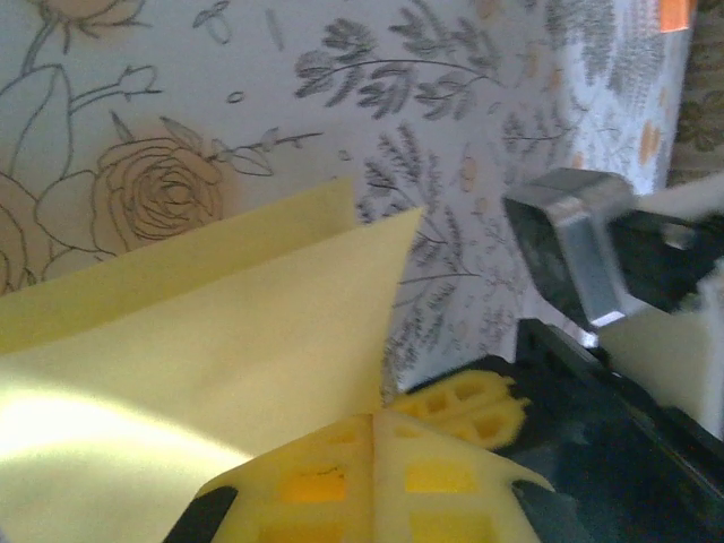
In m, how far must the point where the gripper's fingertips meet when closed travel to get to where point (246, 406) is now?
0.038

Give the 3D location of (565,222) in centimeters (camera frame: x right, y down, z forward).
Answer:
(5.3, -1.3, 11.6)

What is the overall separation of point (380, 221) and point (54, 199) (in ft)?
0.276

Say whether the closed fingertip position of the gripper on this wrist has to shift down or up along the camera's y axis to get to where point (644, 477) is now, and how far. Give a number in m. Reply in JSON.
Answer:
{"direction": "down", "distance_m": 0.023}

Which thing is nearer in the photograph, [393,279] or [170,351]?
[170,351]

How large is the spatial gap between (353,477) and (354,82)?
3.95 inches

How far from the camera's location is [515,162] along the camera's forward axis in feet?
0.667

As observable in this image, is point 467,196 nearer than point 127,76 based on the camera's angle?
No

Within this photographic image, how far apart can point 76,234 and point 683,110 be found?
2.124ft

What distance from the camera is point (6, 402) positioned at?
7.4 cm

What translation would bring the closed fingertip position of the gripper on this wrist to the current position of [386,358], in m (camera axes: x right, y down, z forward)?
(0.005, -0.004, 0.063)

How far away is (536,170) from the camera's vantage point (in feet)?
0.734

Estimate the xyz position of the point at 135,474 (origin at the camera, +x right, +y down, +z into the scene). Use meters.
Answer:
(-0.050, 0.044, 0.095)

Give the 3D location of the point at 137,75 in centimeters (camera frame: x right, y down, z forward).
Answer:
(-4.3, -3.7, 8.1)

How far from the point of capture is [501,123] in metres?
0.188

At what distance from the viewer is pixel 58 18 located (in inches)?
2.81

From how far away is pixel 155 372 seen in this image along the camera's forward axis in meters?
0.093

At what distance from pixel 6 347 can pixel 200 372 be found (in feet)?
0.122

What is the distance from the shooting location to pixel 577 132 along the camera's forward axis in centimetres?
25.7

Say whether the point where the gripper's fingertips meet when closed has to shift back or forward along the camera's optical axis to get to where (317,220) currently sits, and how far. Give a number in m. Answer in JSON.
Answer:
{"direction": "forward", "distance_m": 0.027}

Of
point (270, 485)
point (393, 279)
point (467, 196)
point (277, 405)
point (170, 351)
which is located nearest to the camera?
point (270, 485)

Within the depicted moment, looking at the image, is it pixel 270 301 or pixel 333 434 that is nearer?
pixel 333 434

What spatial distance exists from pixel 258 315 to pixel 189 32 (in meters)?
0.064

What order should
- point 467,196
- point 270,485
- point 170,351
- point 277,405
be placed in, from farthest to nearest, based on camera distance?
point 467,196 > point 277,405 > point 170,351 > point 270,485

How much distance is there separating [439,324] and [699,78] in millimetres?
542

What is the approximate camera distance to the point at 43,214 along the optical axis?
7.5 centimetres

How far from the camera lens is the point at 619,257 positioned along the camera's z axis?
11.7 cm
